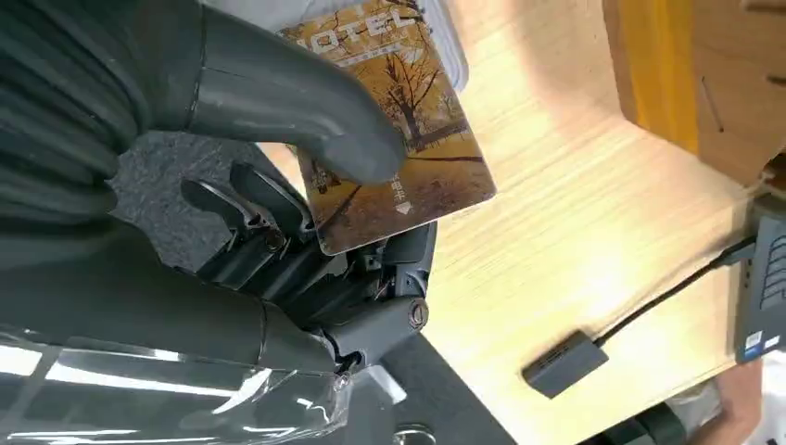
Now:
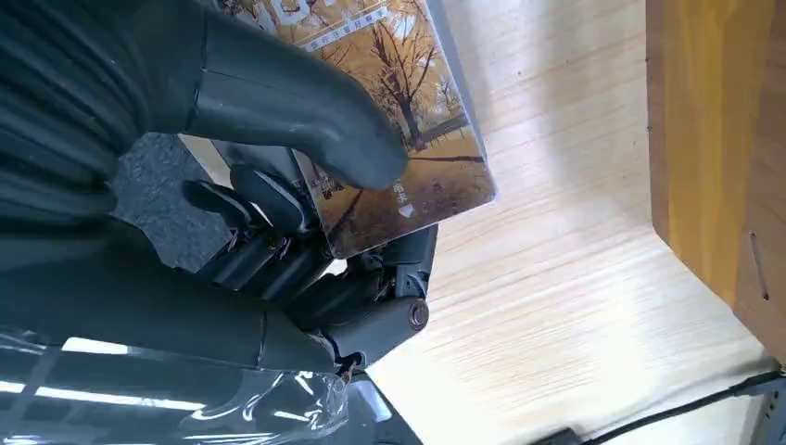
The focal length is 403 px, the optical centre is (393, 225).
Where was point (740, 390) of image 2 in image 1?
[719, 263]
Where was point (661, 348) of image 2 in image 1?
[647, 234]
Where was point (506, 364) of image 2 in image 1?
[518, 273]
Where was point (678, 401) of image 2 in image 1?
[666, 287]
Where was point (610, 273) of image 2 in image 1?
[593, 166]
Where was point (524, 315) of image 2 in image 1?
[526, 220]
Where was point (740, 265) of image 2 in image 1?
[698, 112]
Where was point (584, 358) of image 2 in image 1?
[584, 255]
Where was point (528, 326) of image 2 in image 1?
[532, 231]
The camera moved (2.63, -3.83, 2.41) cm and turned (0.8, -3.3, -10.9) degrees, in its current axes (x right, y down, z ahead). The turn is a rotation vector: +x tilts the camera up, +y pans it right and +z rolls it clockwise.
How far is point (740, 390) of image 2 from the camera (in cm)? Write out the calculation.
Match in image 1: (719, 263)
Lens distortion: small
Corrected for the turn = (719, 263) rotated by (-0.8, 3.3, 10.9) degrees = (745, 337)
Disparity in y = 337 - 390 = -53 px
Pixels from centre = 337 - 225 = 112 px
Depth = (focal length * move down - pixels from centre * move ahead) / disparity = (403 * (-3.83) - 112 * 2.41) / (-53) = (-1543.49 - 269.92) / (-53) = -1813.41 / (-53) = 34.2 cm
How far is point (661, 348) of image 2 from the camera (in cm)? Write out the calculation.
Match in image 1: (647, 234)
Lens distortion: small
Corrected for the turn = (647, 234) rotated by (-0.8, 3.3, 10.9) degrees = (674, 292)
Disparity in y = 292 - 348 = -56 px
Pixels from centre = 292 - 225 = 67 px
Depth = (focal length * move down - pixels from centre * move ahead) / disparity = (403 * (-3.83) - 67 * 2.41) / (-56) = (-1543.49 - 161.47) / (-56) = -1704.96 / (-56) = 30.4 cm
